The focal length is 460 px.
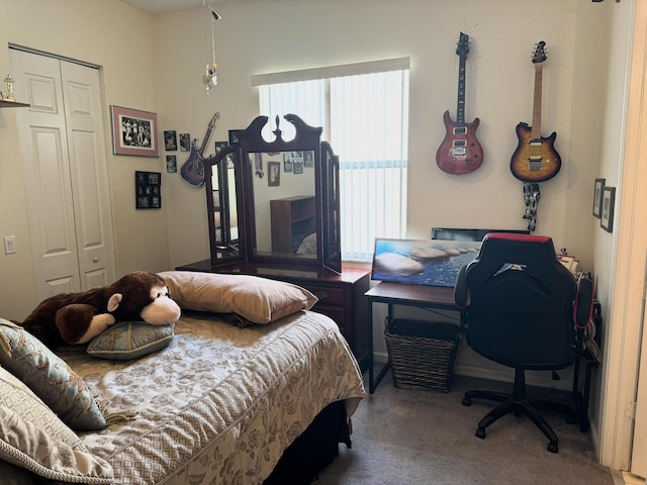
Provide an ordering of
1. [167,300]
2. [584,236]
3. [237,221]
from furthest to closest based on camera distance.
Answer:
[237,221], [584,236], [167,300]

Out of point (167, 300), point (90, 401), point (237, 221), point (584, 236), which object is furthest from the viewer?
point (237, 221)

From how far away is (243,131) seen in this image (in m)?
3.33

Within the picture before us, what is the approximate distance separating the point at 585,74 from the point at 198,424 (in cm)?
277

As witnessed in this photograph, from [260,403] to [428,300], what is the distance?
4.67 feet

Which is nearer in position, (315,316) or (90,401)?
(90,401)

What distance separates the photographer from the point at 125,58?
143 inches

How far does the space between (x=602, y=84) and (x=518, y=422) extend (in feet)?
6.52

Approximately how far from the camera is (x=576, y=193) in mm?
2805

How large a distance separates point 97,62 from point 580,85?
3251 mm

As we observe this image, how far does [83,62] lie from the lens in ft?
10.8

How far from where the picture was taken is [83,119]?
3320 millimetres

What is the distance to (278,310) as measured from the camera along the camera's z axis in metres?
2.08

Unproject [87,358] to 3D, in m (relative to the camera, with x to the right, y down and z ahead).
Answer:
(-0.88, 0.43, 1.73)

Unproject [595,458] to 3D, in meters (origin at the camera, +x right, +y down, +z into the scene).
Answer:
(1.34, 1.06, 2.27)

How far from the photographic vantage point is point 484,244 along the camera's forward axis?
230 centimetres

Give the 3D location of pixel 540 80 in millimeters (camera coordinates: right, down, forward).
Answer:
(1289, -964, 2752)

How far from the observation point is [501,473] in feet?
7.13

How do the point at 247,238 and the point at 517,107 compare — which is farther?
the point at 247,238

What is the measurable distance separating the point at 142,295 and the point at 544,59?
256 centimetres

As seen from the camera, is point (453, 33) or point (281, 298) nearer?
point (281, 298)

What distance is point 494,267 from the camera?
7.57ft

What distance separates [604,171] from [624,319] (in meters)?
0.88
